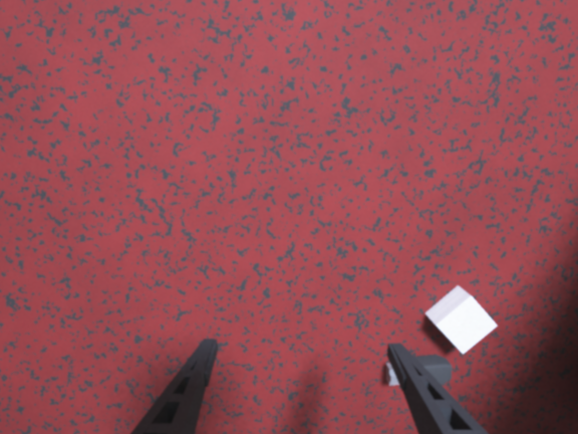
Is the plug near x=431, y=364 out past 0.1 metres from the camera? Yes
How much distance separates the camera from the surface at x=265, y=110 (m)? 0.213 metres
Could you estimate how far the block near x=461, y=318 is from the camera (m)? 0.238 metres
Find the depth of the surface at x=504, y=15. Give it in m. 0.212 metres
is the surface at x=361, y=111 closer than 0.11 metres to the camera No
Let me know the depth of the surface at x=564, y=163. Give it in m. 0.237 metres
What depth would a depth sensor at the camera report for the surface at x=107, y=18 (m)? 0.194 metres
